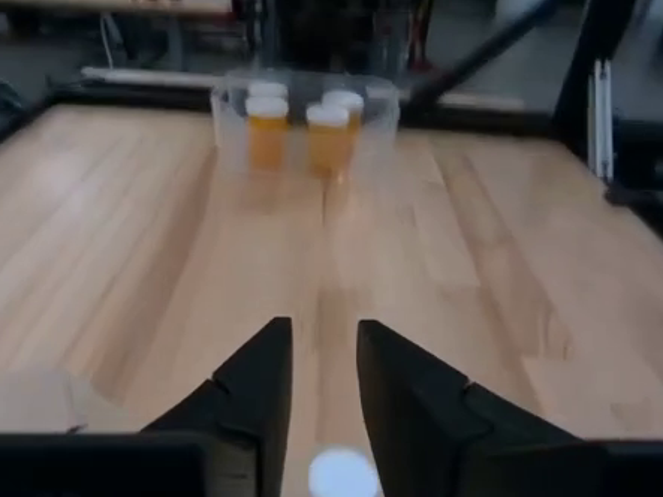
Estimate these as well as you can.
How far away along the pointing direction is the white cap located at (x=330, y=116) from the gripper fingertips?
16.7 inches
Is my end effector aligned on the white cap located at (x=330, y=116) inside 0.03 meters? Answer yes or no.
no
